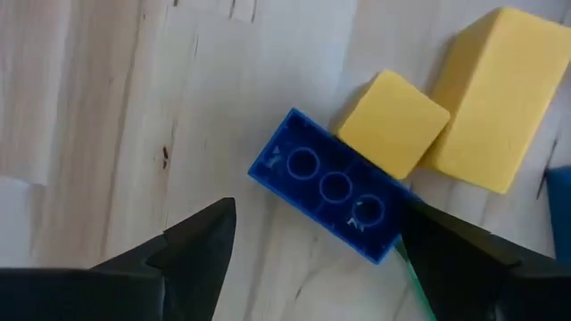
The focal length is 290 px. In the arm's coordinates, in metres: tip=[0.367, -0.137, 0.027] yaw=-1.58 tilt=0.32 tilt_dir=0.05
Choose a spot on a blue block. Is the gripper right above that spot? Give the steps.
Blue block: at (335, 186)
Where the gripper would land: (316, 207)
Gap right in the picture ~ 0.007 m
Gap up in the picture ~ 0.009 m
Picture right, in the arm's axes = (cos(yaw), sin(yaw)) = (cos(-1.58), sin(-1.58)) = (-0.009, -1.000)
Picture up, in the arm's axes = (-sin(yaw), cos(yaw)) = (1.000, -0.009)
Move = gap right * picture right + gap up * picture up = 0.007 * (-0.009, -1.000) + 0.009 * (1.000, -0.009) = (0.009, -0.007) m
Goal = tip + move = (0.367, -0.137) + (0.009, -0.007) = (0.376, -0.144) m
Distance to move = sqrt(0.009**2 + (-0.007)**2) = 0.011 m
Lined up (within 0.02 m)? 0.011 < 0.02, so yes
